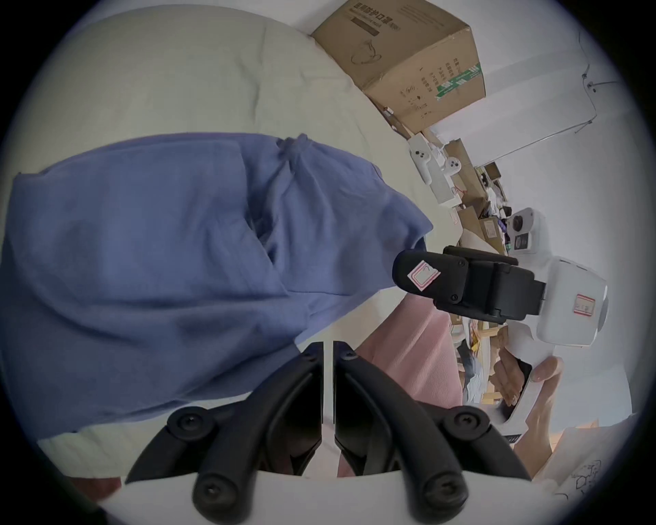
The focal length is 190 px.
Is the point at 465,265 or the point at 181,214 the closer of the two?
the point at 181,214

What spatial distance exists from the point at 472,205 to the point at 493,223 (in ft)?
0.681

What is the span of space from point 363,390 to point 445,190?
69.8 centimetres

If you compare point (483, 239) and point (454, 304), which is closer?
point (454, 304)

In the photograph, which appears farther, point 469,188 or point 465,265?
point 469,188

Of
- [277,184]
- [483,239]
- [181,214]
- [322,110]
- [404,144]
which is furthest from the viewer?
[483,239]

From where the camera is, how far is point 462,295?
0.123 metres

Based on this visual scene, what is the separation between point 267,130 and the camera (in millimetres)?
166

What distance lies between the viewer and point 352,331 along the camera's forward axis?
0.599 ft

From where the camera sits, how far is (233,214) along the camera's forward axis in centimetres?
12.1

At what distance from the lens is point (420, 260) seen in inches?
5.47

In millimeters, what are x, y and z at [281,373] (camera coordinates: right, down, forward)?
(-20, 47, 74)

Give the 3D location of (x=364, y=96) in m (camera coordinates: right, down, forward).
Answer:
(0.116, -0.537, 0.467)

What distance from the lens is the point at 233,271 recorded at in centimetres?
11.2

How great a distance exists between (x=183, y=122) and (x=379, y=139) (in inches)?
15.82

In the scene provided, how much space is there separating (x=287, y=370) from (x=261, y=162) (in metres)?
0.152

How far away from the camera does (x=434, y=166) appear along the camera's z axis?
54.6cm

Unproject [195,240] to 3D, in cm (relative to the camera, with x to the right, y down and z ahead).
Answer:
(-8.1, -1.4, 10.0)

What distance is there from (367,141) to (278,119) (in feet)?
0.680

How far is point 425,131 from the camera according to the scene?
828 millimetres

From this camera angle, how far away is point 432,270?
0.442 ft

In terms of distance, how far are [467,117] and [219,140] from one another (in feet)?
8.914

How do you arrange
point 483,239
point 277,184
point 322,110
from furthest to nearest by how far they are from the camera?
point 483,239
point 322,110
point 277,184
